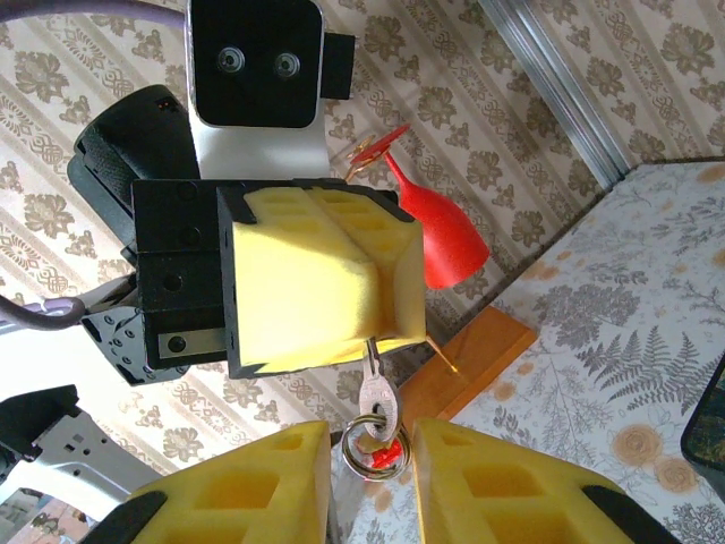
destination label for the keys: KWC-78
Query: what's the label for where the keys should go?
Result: it's KWC-78
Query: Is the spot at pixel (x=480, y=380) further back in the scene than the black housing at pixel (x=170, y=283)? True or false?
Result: True
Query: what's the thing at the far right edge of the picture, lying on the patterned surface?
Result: it's a dark, flat object with a rounded corner, only partly in view.
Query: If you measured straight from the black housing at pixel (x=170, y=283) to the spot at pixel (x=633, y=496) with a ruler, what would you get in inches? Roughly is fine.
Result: Around 15 in
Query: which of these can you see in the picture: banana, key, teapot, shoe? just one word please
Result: key
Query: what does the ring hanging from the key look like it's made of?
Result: it looks like it's made of shiny metal.
